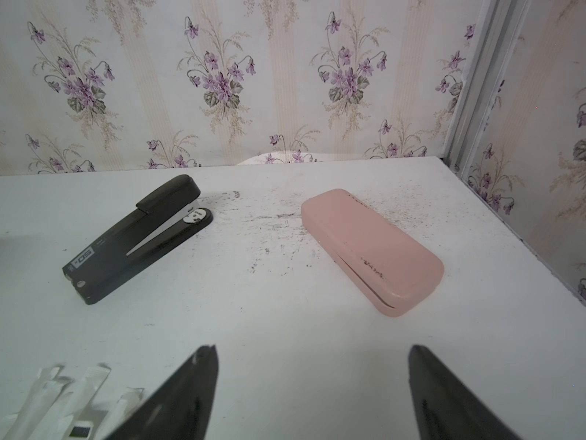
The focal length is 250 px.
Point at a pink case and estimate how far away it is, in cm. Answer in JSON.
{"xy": [372, 247], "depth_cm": 24.3}
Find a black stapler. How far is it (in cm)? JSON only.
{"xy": [136, 240], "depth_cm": 25.8}
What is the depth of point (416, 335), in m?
0.206
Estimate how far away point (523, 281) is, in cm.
24.3
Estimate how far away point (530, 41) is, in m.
0.339
